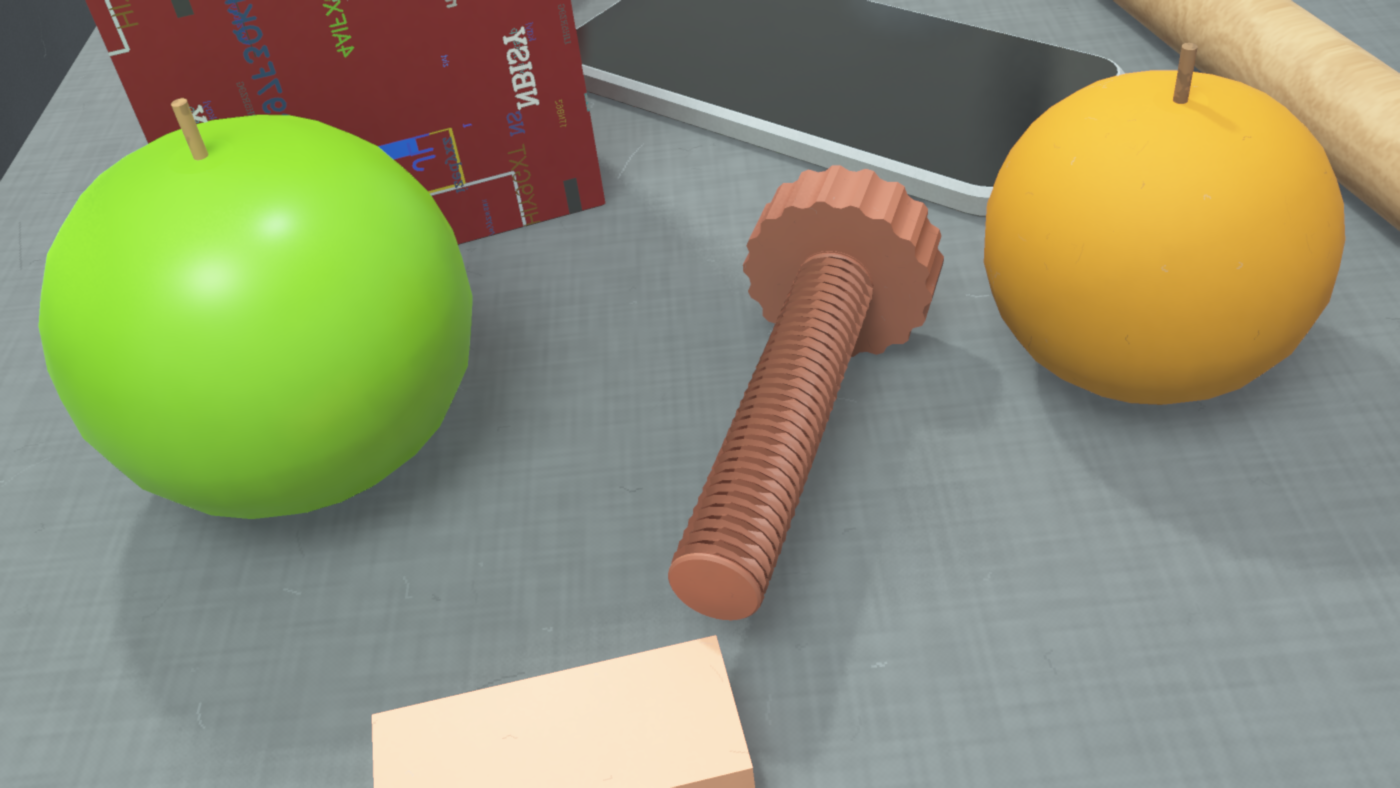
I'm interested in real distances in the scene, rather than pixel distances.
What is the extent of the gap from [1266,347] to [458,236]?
0.180 metres

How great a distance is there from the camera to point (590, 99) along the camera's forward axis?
36.0 cm

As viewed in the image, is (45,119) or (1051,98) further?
(45,119)

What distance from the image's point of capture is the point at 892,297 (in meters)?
0.257

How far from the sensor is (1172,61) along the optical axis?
34.6 centimetres

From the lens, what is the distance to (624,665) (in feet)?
0.668

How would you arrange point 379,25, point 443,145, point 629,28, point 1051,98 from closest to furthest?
1. point 379,25
2. point 443,145
3. point 1051,98
4. point 629,28

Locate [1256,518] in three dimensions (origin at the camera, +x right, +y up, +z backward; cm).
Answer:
(9.8, -2.2, -23.0)

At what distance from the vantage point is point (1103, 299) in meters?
0.221

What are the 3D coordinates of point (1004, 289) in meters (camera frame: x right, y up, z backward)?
(0.056, 0.019, -0.240)

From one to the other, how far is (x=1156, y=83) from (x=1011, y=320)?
4.8 cm

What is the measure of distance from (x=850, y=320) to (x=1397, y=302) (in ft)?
0.384

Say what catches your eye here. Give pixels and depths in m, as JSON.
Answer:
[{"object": "bolt", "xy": [783, 413], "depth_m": 0.224}]

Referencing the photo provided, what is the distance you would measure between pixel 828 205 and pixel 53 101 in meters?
0.264

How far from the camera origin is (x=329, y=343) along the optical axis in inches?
8.34

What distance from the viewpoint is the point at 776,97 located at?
0.336 meters

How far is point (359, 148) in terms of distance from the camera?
9.12 inches

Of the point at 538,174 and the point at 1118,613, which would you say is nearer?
the point at 1118,613
